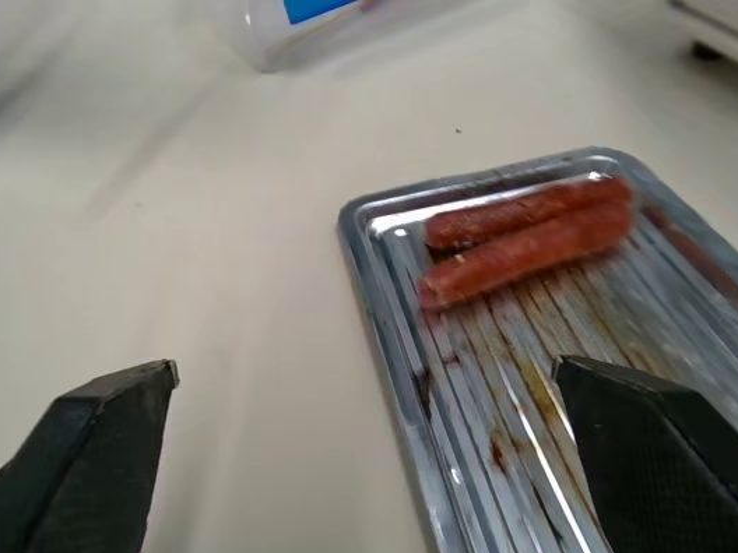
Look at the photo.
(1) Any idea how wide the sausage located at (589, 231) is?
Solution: It measures about 17 mm.
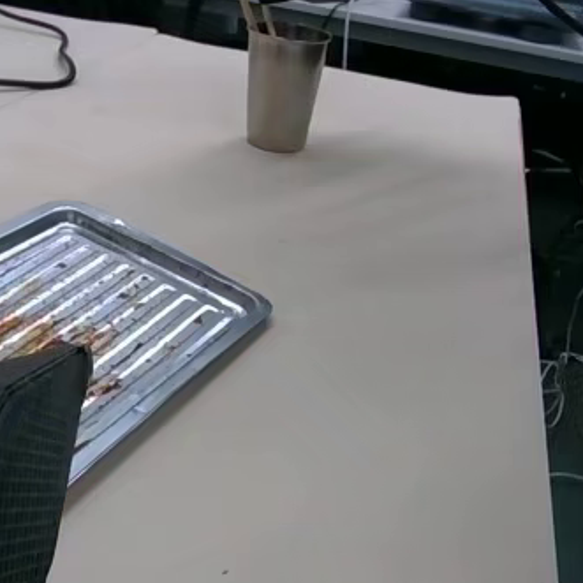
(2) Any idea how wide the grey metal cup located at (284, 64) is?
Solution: It measures about 50 mm.
